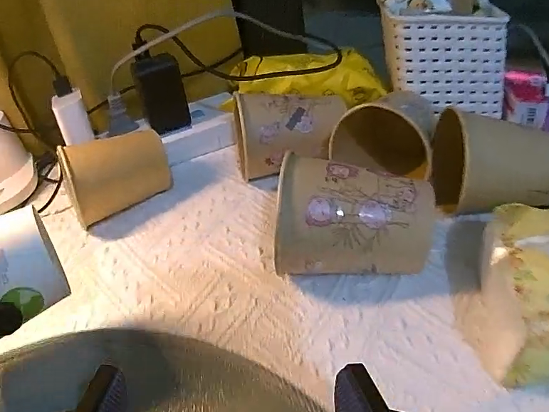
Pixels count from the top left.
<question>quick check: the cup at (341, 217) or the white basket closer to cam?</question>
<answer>the cup</answer>
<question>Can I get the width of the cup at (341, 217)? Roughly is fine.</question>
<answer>57mm</answer>
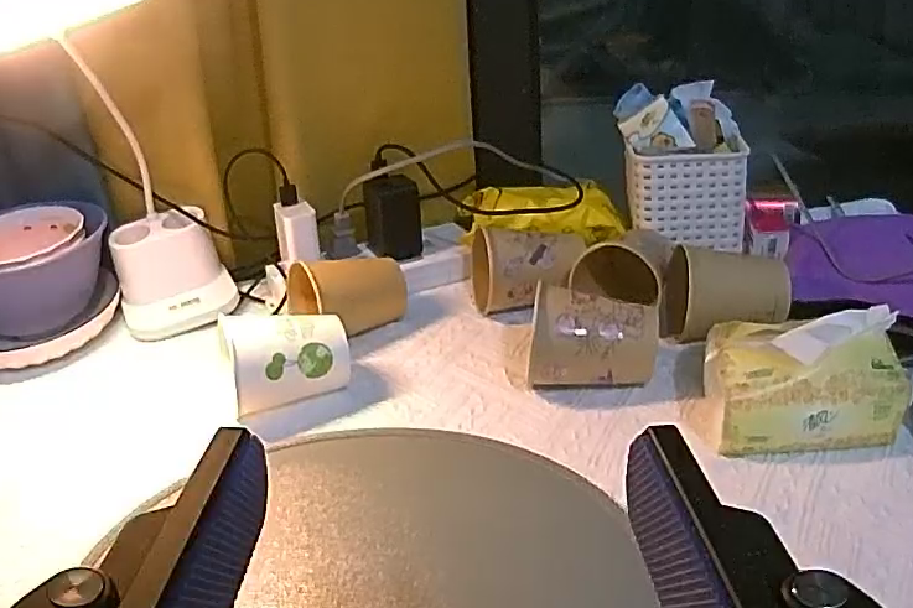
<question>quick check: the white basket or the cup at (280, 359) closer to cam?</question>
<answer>the cup</answer>
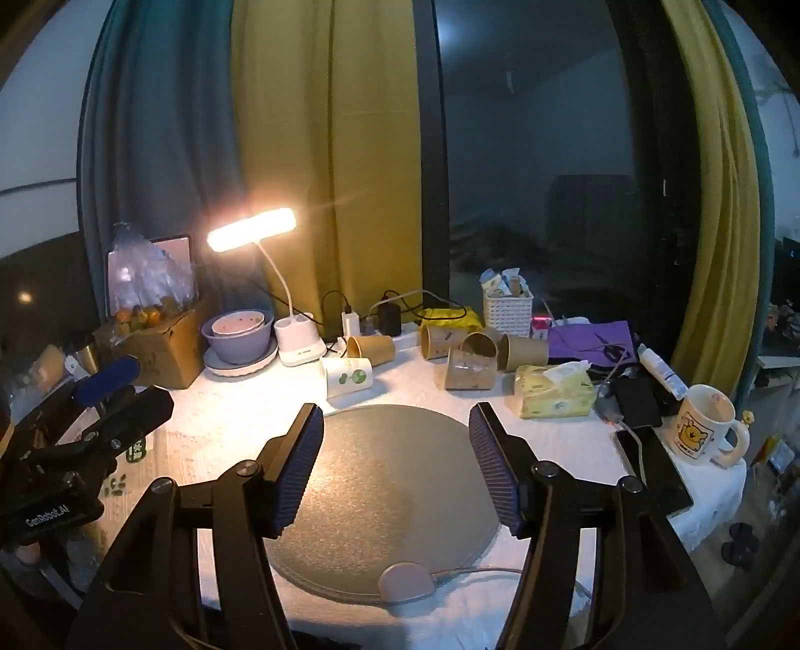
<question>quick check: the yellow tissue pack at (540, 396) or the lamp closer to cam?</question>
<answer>the yellow tissue pack</answer>
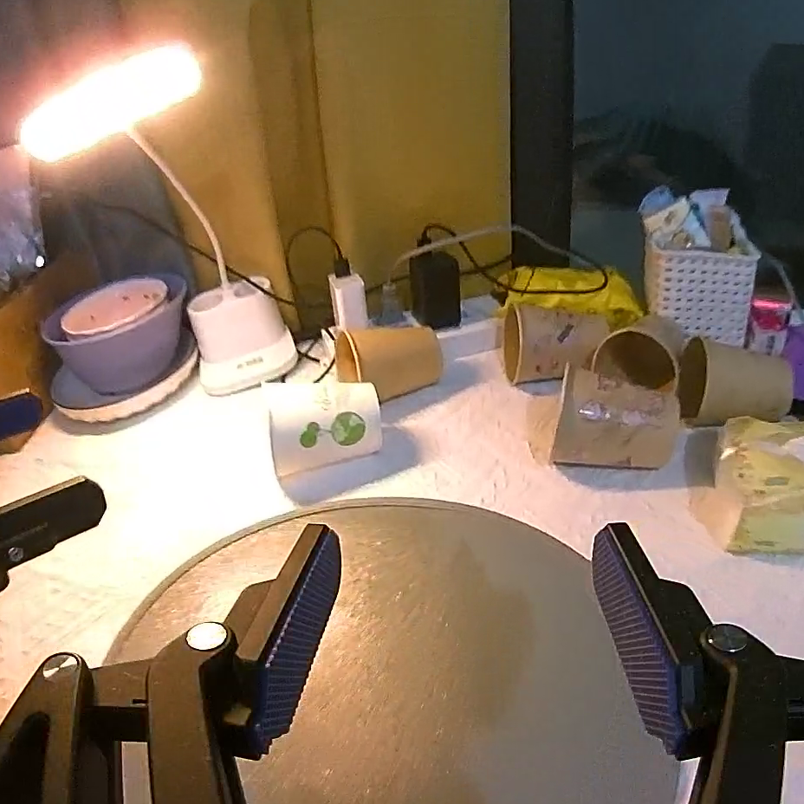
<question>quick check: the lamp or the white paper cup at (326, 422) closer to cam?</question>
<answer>the white paper cup</answer>
